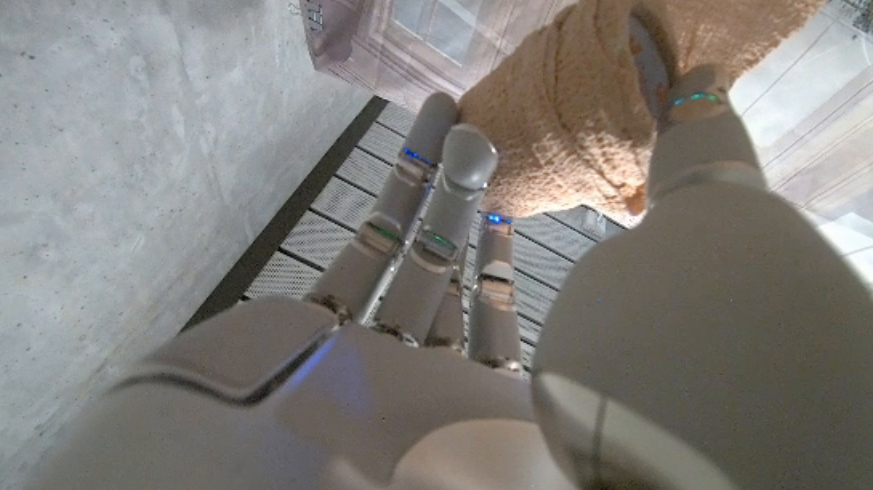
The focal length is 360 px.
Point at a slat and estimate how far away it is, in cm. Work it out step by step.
Position in the image: (319, 237)
Edges: (307, 260), (327, 220)
Apparent size = √((327 − 307)² + (260 − 220)²) = 45 px
Physical size ≈ 16.8 cm
Depth = focal length × physical size / apparent size = 360 × 16.8 / 45 = 134.4 cm
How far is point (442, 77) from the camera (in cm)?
70.8
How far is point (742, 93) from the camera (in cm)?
54.7
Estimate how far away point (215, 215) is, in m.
0.98
